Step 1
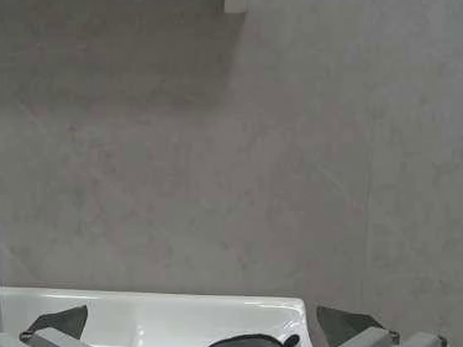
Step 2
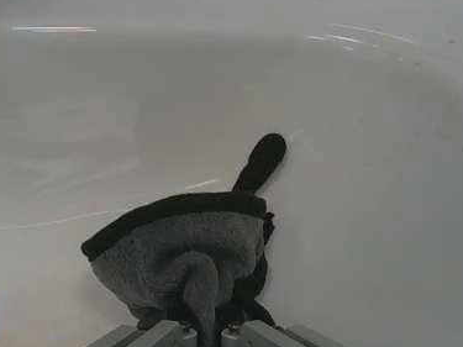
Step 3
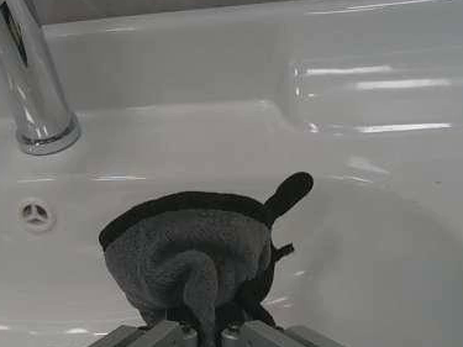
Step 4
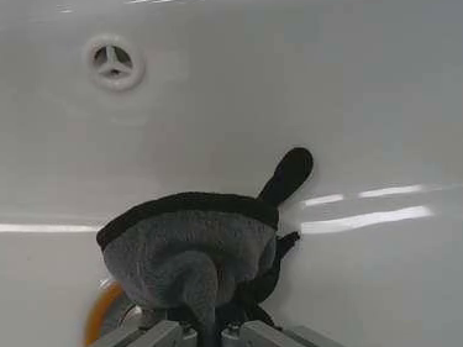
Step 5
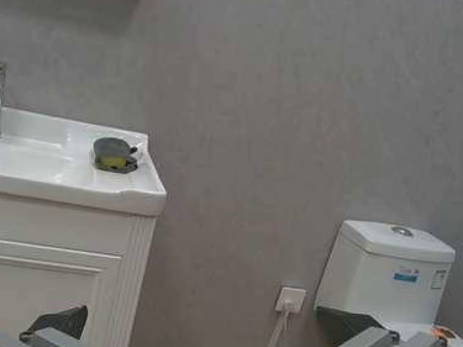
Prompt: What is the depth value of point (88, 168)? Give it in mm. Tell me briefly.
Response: It's 1157 mm away.

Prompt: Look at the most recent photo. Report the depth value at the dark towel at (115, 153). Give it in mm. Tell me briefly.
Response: Estimated at 1147 mm.

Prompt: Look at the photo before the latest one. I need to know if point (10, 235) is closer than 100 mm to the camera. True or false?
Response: false

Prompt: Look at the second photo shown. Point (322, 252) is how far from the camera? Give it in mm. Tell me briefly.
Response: The depth is 232 mm.

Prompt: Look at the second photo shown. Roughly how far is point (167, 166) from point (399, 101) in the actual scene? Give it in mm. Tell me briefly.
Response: My estimate is 125 mm.

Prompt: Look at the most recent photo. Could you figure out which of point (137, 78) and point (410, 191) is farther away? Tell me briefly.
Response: That would be point (410, 191).

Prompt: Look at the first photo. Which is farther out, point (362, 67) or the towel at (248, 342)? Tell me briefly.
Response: I think point (362, 67).

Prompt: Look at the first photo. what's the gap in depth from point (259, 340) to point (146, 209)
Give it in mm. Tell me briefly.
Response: Point (146, 209) is farther by 94 mm.

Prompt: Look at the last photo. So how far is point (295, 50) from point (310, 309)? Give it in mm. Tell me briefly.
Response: About 840 mm apart.

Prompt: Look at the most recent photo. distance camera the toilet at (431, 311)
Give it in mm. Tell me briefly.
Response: The depth is 1535 mm.

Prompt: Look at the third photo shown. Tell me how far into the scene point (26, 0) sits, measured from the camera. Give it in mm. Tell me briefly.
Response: Approximately 307 mm.

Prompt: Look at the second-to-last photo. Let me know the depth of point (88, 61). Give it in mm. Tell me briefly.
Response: I'd say 222 mm.

